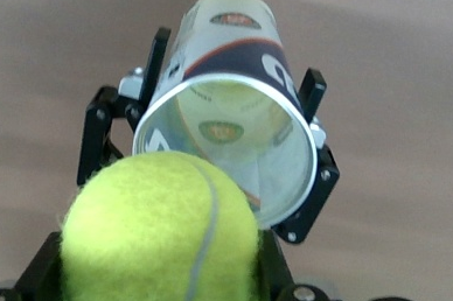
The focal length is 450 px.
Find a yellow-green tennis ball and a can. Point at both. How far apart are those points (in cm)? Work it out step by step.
Yellow-green tennis ball: at (161, 235), depth: about 12.3 cm
Can: at (224, 106), depth: about 23.3 cm
Difference in the image plane: about 3.9 cm
Depth difference = 23.3 - 12.3 = 11.0 cm
Distance = sqrt(difference in the image plane^2 + depth difference^2) = sqrt(3.9^2 + 11.0^2) = 11.7 cm
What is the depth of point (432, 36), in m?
0.366
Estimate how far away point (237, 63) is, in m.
0.208
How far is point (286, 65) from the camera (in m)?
0.244
